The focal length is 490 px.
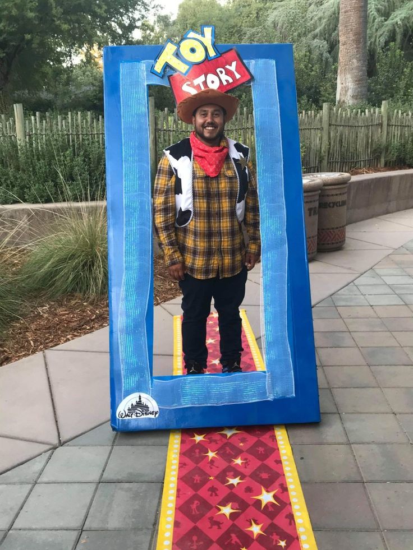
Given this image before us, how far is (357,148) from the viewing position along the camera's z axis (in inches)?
403

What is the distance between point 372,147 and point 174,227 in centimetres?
889

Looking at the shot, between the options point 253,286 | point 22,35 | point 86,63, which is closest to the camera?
point 253,286

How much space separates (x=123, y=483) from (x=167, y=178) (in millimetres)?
1715

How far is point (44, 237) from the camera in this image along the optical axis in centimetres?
594

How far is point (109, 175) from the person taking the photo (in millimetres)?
2896

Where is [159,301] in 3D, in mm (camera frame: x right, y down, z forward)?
(-509, 283, 5246)

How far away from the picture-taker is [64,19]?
22.3 meters

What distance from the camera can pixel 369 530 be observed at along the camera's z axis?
2.22 metres

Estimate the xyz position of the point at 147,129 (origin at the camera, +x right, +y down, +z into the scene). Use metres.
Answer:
(-0.35, -0.87, 2.91)

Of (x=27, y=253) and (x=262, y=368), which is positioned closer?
(x=262, y=368)

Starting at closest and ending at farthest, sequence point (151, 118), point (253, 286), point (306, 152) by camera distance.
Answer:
point (253, 286) < point (151, 118) < point (306, 152)

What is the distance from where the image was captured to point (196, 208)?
2.90 m

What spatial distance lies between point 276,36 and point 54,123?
23.5 meters

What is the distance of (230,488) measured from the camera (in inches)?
99.0

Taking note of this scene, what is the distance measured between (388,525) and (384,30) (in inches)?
931

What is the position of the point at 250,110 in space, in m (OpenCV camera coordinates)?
(0.85, -3.17, 9.40)

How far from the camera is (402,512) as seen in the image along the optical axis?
2328 mm

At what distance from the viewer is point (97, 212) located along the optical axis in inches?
235

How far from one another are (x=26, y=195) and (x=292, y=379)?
541cm

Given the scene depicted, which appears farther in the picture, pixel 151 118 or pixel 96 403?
pixel 151 118

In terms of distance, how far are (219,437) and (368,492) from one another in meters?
0.90

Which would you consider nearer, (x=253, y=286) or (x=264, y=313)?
(x=264, y=313)
